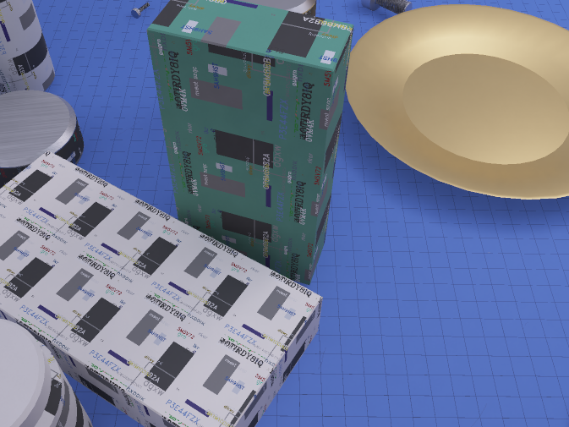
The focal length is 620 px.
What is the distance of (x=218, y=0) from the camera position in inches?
12.60

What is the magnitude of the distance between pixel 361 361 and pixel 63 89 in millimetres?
355

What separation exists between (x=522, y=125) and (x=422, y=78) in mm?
99

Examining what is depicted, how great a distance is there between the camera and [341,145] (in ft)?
1.694

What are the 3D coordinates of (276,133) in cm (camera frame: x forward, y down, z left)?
(32.8, -4.2, 0.4)

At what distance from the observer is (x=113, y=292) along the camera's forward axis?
370 mm

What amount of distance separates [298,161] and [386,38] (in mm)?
293

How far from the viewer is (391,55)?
0.577 m

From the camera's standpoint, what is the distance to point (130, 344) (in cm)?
34.9

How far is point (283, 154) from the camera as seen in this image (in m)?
0.339

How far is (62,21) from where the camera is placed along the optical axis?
615 mm

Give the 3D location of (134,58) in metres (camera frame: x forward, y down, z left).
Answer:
(0.582, -0.144, 0.140)

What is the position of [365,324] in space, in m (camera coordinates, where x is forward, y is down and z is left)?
(0.411, 0.073, -0.054)

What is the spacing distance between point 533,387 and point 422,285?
0.095 metres

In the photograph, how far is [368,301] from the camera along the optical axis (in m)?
0.422

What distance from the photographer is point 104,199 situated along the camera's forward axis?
0.415 m

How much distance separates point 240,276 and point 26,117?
0.739 ft
